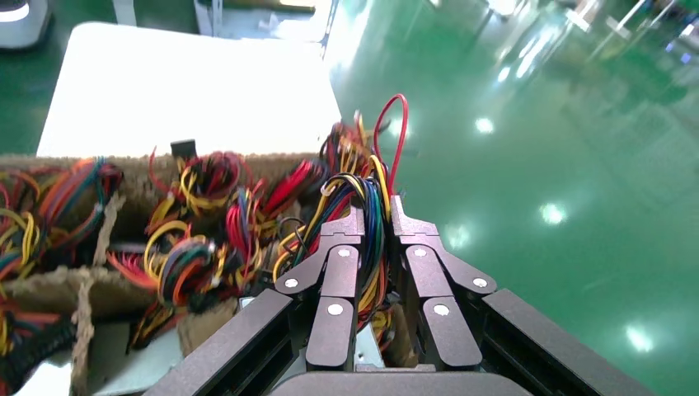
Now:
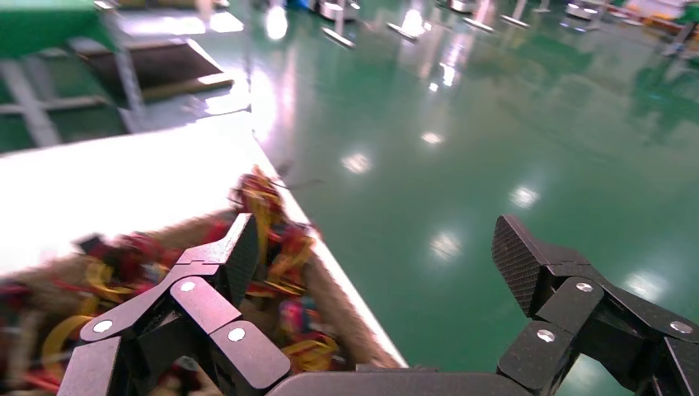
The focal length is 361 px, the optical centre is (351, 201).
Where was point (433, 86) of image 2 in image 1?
[504, 73]
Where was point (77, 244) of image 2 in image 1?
[172, 147]
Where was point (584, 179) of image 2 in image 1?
[626, 217]
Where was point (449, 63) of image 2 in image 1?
[529, 54]
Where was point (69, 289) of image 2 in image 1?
[157, 186]
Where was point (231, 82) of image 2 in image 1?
[312, 10]
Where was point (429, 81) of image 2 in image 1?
[502, 66]
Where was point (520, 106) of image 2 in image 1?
[588, 121]
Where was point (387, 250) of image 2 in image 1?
hidden
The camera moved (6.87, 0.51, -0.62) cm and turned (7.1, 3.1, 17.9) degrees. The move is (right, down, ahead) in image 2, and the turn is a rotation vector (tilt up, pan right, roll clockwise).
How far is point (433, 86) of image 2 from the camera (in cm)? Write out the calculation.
Same point in image 1: (504, 73)
Lens distortion: small
With the camera's turn undone = (504, 73) rotated by (-7.1, -3.1, -17.9) degrees = (439, 88)
Shift in x = 439 - 433 = 6 px, too small to triangulate
Depth ~ 310.5 cm
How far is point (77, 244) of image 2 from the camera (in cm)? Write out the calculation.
Same point in image 1: (172, 147)
Lens distortion: small
With the camera's turn undone = (172, 147) rotated by (-7.1, -3.1, -17.9) degrees = (146, 253)
Shift in x = 146 - 77 = 69 px
Pixels from centre = 146 - 351 = -205 px
Depth = (focal length * move right - pixels from centre * move ahead) / shift = (361 * 6.87 - (-205) * (-0.62)) / 69 = (2480.07 - 127.1) / 69 = 2352.97 / 69 = 34.1 cm
